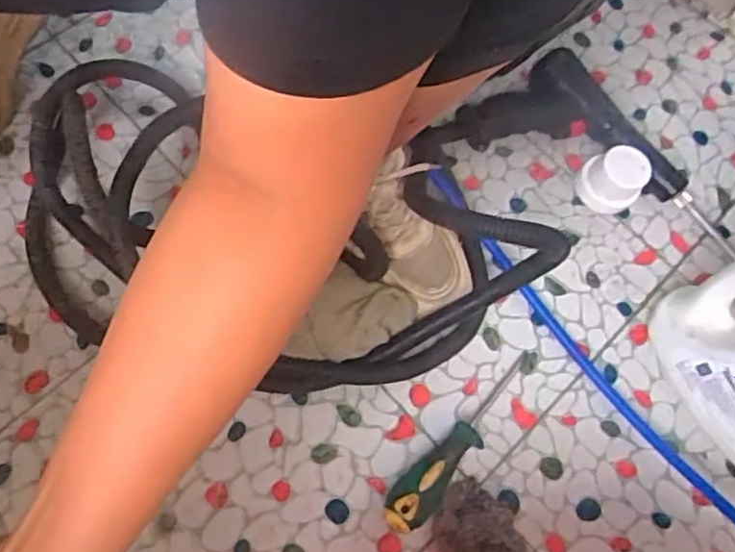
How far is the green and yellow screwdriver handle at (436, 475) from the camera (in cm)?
53.7
